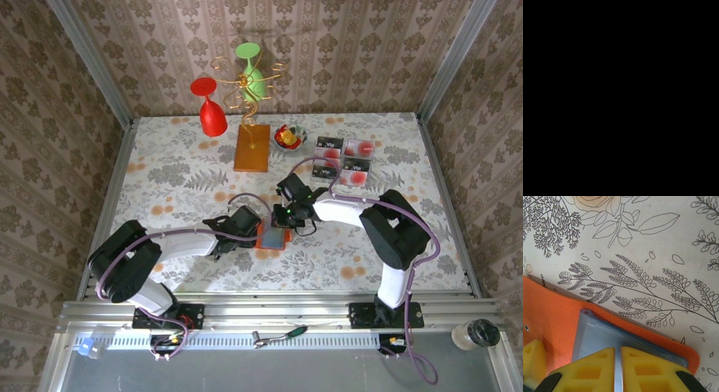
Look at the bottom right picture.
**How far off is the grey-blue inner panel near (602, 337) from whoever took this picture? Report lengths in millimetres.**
103

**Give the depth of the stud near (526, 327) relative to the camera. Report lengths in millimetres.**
146

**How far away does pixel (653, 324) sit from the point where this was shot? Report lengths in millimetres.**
92

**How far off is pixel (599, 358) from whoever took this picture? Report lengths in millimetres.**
75

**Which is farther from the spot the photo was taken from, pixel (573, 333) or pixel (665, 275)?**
pixel (573, 333)

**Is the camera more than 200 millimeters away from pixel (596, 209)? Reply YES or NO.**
NO

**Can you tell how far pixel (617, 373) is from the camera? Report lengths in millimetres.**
105

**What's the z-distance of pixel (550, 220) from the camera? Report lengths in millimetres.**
111

